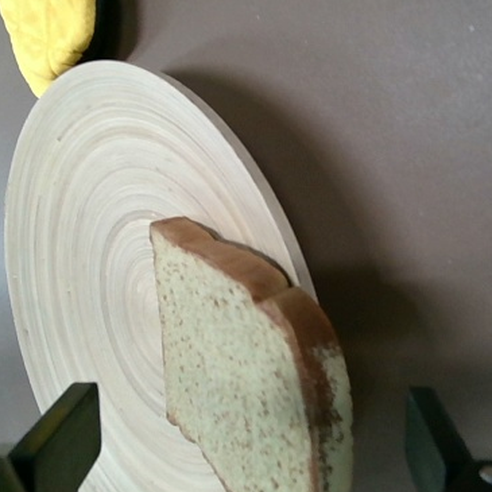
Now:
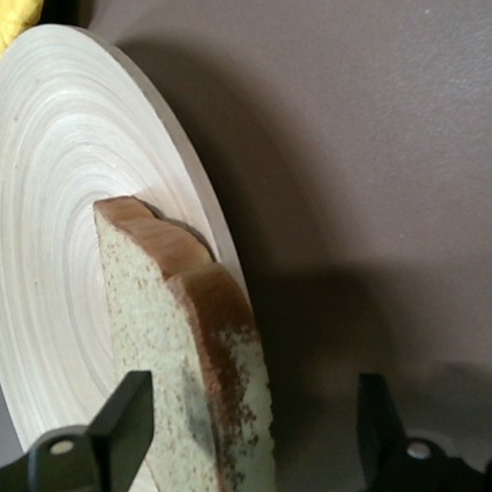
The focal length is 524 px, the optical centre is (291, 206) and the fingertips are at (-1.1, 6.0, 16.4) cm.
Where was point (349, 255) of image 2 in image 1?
[395, 261]
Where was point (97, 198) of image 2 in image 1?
[148, 218]
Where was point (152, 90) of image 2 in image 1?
[224, 127]
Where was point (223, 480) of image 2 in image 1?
[316, 472]
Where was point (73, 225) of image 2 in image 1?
[113, 240]
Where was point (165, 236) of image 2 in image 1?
[241, 261]
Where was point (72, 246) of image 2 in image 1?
[110, 258]
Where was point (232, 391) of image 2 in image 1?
[324, 398]
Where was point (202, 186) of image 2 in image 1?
[279, 217]
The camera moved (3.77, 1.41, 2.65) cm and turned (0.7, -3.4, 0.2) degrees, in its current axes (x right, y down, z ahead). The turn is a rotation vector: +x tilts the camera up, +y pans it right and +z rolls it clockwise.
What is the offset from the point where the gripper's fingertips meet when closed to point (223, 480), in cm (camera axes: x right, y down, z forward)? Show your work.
In image 1: (316, 472)
Lens distortion: small
With the camera's turn undone = (316, 472) rotated by (-0.7, 3.4, -0.2) degrees = (349, 481)
Disparity in x = 349 − 223 = 126 px
Pixels from centre = 349 − 291 = 58 px
Depth = (focal length × move right − pixels from centre × move ahead) ÷ disparity = (524 × 3.77 − 58 × 2.65) ÷ 126 = (1975.48 − 153.7) ÷ 126 = 1821.78 ÷ 126 = 14.5 cm
Right of the camera = (x − centre x) × depth ÷ focal length = (223 − 291) × 14.5 ÷ 524 = -1.9 cm
Down from the camera = (y − centre y) × depth ÷ focal length = (480 − 206) × 14.5 ÷ 524 = 7.6 cm
Offset = (right, down, depth) − fingertips = (-1.9, 7.6, 14.5) − (-1.1, 6.0, 16.4) = (-0.8, 1.6, -1.9) cm
Would the fingertips close on that exact spot? maybe
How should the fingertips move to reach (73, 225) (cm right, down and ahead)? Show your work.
In image 1: (113, 240)
Lens distortion: small
With the camera's turn undone = (113, 240) rotated by (-0.7, 3.4, -0.2) degrees = (147, 246)
Disparity in x = 147 − 73 = 74 px
Pixels from centre = 147 − 291 = -144 px
Depth = (focal length × move right − pixels from centre × move ahead) ÷ disparity = (524 × 3.77 − (-144) × 2.65) ÷ 74 = (1975.48 − (-381.6)) ÷ 74 = 2357.08 ÷ 74 = 31.9 cm
Right of the camera = (x − centre x) × depth ÷ focal length = (73 − 291) × 31.9 ÷ 524 = -13.3 cm
Down from the camera = (y − centre y) × depth ÷ focal length = (225 − 206) × 31.9 ÷ 524 = 1.2 cm
Offset = (right, down, depth) − fingertips = (-13.3, 1.2, 31.9) − (-1.1, 6.0, 16.4) = (-12.2, -4.8, 15.5) cm
Would the fingertips close on that exact spot? no
